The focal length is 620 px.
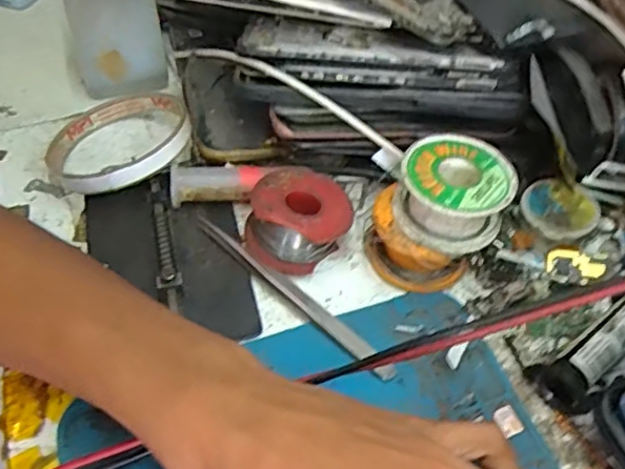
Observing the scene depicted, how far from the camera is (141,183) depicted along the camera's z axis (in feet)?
1.091

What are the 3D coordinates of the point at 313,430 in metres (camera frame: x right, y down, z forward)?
(0.000, 0.066, 0.209)

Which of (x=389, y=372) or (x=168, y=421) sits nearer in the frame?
(x=168, y=421)

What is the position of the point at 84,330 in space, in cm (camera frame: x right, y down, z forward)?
(-8.8, 3.7, 23.9)

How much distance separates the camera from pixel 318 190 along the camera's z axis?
1.061ft

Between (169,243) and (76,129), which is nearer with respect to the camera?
(169,243)

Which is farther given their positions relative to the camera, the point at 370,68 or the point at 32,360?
the point at 370,68

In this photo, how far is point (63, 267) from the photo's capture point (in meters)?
0.269

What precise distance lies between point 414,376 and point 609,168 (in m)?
0.158

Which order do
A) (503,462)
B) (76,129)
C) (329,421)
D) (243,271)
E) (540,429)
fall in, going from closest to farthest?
(329,421) < (503,462) < (540,429) < (243,271) < (76,129)

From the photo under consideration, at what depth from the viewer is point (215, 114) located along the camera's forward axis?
365mm

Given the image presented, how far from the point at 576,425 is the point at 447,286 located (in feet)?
0.287

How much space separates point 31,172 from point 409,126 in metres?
0.222

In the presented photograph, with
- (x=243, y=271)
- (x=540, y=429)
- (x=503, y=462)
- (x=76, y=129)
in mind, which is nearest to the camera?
(x=503, y=462)

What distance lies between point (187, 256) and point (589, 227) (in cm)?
20.9

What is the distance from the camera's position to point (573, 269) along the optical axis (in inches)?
12.67

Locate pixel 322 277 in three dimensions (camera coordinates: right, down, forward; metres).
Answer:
(0.005, 0.022, 0.323)

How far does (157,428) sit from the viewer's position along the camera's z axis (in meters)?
0.220

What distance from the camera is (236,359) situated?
0.782ft

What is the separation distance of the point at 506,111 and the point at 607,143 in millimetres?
54

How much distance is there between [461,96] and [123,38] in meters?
0.207

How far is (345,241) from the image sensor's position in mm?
336

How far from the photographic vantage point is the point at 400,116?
1.138 feet
